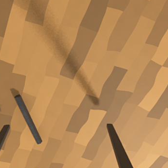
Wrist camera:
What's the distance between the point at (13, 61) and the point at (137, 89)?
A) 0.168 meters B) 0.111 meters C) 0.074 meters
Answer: B)
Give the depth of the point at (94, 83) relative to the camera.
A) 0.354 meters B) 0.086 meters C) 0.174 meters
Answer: C)
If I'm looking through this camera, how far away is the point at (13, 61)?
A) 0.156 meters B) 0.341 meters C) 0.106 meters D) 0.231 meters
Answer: A)
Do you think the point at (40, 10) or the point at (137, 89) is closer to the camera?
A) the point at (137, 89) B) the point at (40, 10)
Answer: B)
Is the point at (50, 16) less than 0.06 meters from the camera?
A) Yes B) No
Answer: B)
